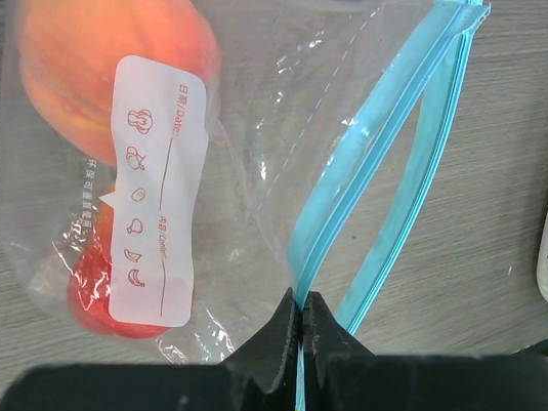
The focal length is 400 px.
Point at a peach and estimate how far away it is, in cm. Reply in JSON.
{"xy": [67, 62], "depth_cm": 18.7}
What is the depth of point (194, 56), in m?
0.201
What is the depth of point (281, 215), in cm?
26.6
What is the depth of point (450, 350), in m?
0.368
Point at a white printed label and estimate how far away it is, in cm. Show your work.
Pixel: (149, 195)
Endpoints: (139, 323), (165, 65)
Size in the image = √((165 - 139)² + (323 - 65)²) = 259 px
Physical size ≈ 12.7 cm
Depth = focal length × physical size / size in the image = 400 × 12.7 / 259 = 19.6 cm
